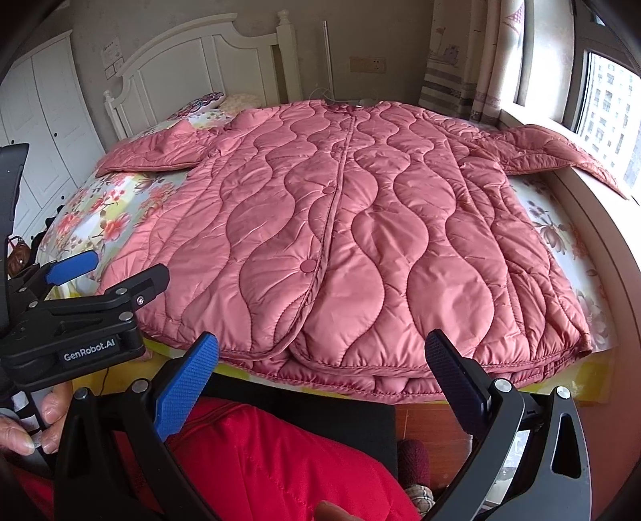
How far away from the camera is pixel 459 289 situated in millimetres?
187

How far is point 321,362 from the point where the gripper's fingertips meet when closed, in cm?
5.5

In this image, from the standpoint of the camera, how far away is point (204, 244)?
253 millimetres

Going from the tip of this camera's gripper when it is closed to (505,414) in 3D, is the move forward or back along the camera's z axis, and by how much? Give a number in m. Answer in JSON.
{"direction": "back", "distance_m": 0.081}

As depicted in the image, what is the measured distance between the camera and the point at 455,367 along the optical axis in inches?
3.01

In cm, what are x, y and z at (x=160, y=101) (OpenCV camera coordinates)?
(-111.9, -113.6, 115.8)

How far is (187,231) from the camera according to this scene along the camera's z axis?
0.898 feet

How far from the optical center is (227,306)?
7.80 inches

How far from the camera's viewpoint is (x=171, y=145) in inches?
16.67

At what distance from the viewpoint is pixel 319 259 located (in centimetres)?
22.2

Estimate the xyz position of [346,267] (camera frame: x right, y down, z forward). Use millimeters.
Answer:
(21, 2, 208)

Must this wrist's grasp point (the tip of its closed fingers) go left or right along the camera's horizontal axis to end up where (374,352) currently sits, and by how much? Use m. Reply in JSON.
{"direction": "right", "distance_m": 0.037}

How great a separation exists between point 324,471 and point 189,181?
427 mm

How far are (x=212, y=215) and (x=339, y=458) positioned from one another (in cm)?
30.5

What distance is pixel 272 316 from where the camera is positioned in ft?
0.611

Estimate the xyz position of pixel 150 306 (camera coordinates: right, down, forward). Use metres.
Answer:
(-0.179, 0.042, 0.212)

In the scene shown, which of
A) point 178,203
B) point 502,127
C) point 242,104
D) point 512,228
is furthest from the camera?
point 242,104

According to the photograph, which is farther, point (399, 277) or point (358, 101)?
point (358, 101)

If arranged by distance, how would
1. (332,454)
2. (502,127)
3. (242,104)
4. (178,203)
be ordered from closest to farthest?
1. (332,454)
2. (178,203)
3. (502,127)
4. (242,104)

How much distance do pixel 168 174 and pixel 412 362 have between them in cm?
56.1

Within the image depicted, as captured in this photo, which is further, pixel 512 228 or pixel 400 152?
pixel 400 152

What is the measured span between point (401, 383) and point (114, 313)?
0.191m

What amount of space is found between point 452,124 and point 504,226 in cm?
32.7

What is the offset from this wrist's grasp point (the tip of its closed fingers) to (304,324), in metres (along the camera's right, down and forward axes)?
(-0.014, 0.007, 0.052)

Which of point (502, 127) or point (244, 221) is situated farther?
point (502, 127)

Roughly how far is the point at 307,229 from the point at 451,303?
0.500 feet

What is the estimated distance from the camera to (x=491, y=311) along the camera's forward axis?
0.171 metres
